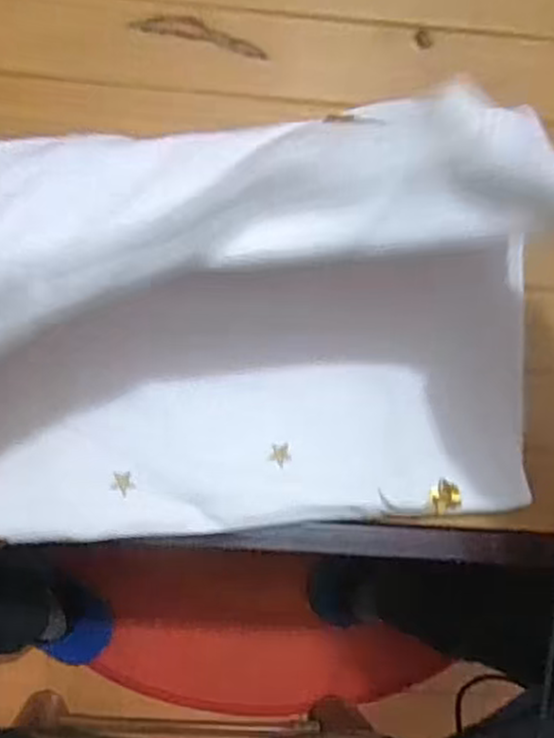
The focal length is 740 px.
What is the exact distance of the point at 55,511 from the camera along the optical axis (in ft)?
1.36

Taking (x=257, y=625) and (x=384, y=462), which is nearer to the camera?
(x=384, y=462)

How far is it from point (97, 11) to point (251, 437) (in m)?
0.27

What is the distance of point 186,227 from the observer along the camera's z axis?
1.070 ft

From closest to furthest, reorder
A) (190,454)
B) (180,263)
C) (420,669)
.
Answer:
1. (180,263)
2. (190,454)
3. (420,669)

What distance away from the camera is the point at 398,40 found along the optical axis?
51.5 cm

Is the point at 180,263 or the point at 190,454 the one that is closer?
the point at 180,263

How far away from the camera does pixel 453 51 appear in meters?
0.51

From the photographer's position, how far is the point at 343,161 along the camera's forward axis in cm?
33.3

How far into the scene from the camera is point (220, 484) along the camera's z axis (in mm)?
437

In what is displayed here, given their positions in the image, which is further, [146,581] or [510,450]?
[146,581]

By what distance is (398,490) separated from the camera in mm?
445

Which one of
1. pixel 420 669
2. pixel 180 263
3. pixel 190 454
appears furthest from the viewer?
pixel 420 669

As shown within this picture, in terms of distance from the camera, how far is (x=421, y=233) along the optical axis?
1.135 feet

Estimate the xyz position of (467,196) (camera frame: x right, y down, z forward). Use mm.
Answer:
(76, -64, 339)

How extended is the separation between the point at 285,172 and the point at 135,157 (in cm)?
13.1

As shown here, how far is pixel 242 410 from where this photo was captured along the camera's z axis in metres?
0.45

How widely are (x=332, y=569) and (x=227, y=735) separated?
211 millimetres

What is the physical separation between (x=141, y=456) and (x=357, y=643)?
1.491 ft

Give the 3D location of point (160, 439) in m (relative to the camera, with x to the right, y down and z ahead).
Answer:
(-0.070, 0.045, 0.438)

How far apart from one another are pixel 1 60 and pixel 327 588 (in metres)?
0.56

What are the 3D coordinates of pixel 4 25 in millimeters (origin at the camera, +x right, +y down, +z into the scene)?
(-164, -193, 491)

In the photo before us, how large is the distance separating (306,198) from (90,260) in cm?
9.3
